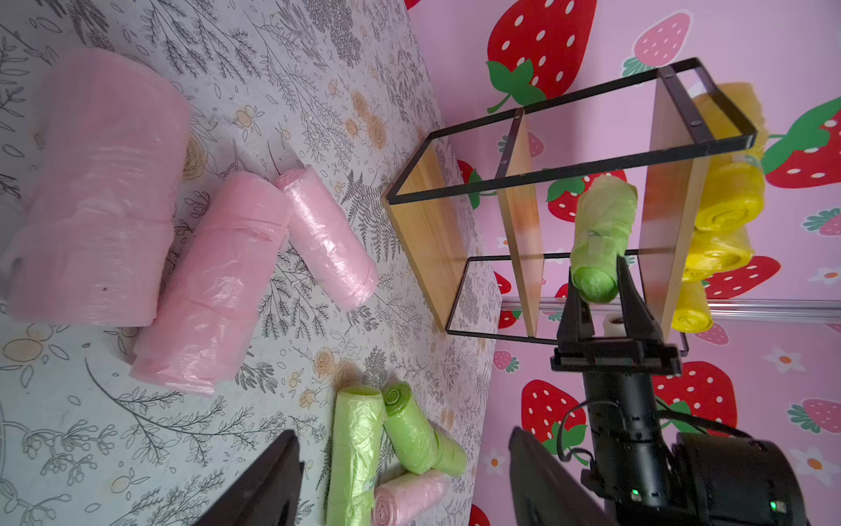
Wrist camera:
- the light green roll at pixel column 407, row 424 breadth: 5.7 cm.
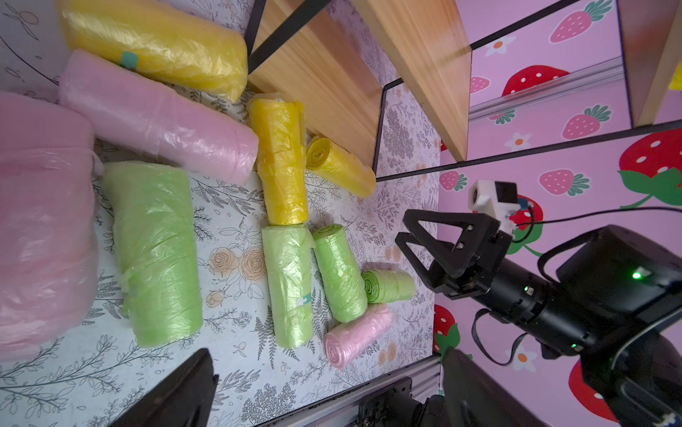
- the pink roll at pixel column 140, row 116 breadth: 5.5 cm.
